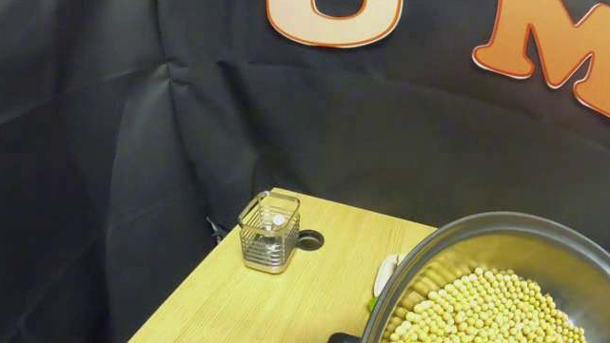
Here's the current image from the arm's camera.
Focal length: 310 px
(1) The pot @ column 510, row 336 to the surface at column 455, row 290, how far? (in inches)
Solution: Close to 2.3 inches.
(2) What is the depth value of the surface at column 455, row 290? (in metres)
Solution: It's about 0.175 metres away.
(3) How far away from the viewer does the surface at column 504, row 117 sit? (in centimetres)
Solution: Close to 51.2 centimetres.
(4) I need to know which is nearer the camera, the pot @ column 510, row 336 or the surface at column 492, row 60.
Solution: Closer: the pot @ column 510, row 336
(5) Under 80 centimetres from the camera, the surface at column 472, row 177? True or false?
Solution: true
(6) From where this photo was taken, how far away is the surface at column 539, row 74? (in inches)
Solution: Looks like 16.9 inches.
